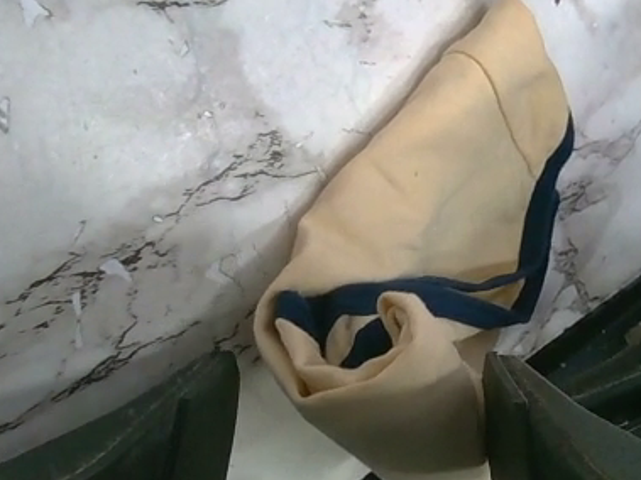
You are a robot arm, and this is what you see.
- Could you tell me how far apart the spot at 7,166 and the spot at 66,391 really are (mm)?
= 47
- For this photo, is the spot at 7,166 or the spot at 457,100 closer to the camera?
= spot at 7,166
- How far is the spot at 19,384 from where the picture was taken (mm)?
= 132
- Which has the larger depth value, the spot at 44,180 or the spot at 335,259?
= spot at 335,259
